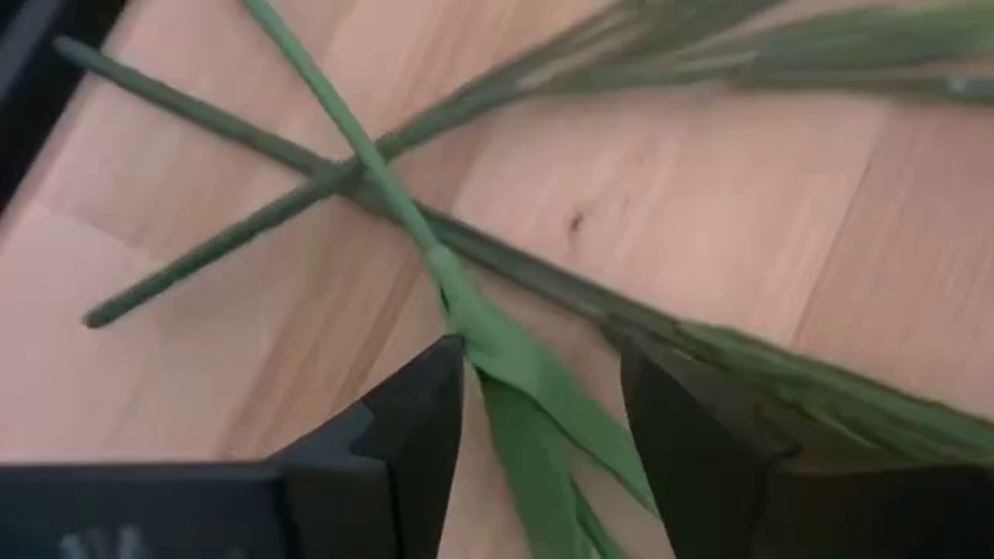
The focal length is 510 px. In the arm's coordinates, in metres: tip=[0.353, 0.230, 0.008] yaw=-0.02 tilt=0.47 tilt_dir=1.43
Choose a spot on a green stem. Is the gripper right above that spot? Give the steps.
Green stem: pixel (513, 365)
Where the gripper would land: (541, 361)
Gap right in the image ≈ -0.007 m
Gap up in the image ≈ -0.001 m
Image right, in the arm's axes = (cos(yaw), sin(yaw)) = (cos(-0.02), sin(-0.02)) = (1.000, -0.020)
Image up, in the arm's axes = (-sin(yaw), cos(yaw)) = (0.020, 1.000)
Move = gap right × image right + gap up × image up = -0.007 × (1.000, -0.020) + (-0.001) × (0.020, 1.000) = (-0.007, -0.001) m
Goal = tip + move = (0.353, 0.230) + (-0.007, -0.001) = (0.346, 0.229) m
Length of the move = √((-0.007)² + (-0.001)²) = 0.007 m
Lined up (within 0.02 m)? 0.007 < 0.02, so yes
